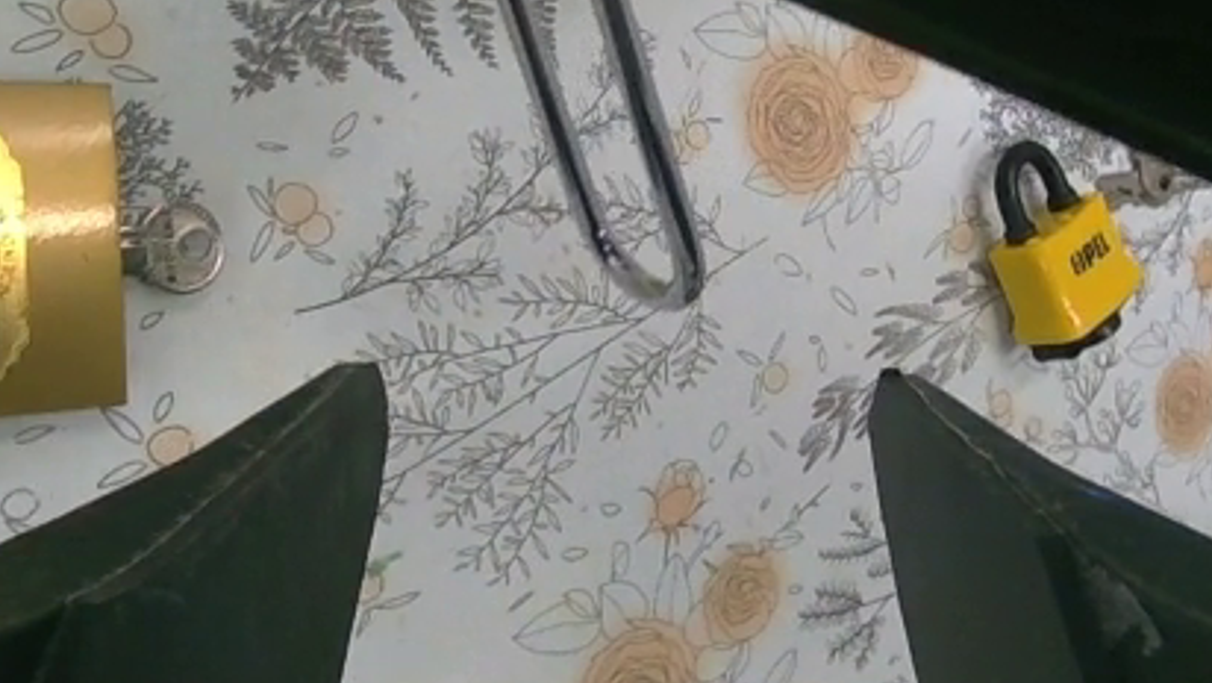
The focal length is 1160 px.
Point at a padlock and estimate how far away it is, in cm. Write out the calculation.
Position in the image: (1069, 278)
Endpoints: (1024, 142), (1091, 343)
Apparent size = sqrt((1091 - 1024)^2 + (343 - 142)^2) = 212 px
Physical size ≈ 6.9 cm
Depth = focal length * physical size / apparent size = 1160 * 6.9 / 212 = 37.8 cm
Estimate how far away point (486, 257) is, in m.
0.294
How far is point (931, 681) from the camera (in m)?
0.121
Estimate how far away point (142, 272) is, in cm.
24.8
